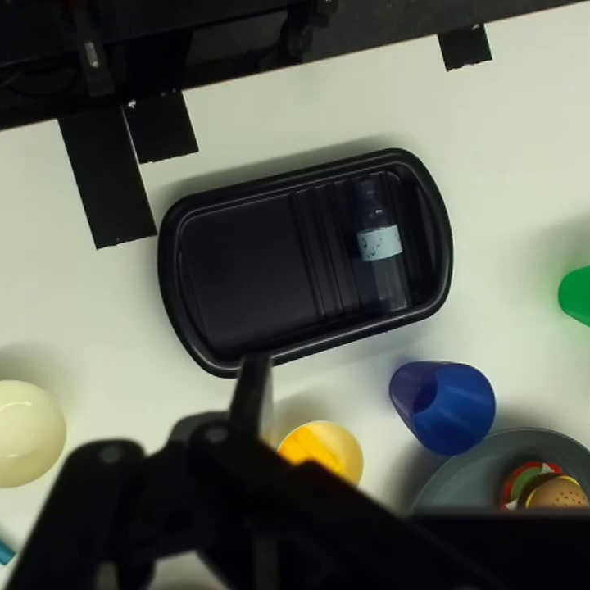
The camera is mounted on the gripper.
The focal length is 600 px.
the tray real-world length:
26 cm.
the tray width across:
15 cm.
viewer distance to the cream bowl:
47 cm.
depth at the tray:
52 cm.
